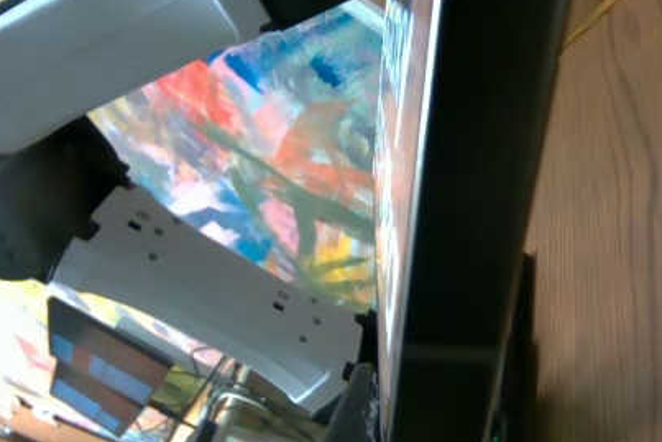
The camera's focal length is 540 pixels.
jaw tip to the phone at 473,127 distance (metres) = 0.07
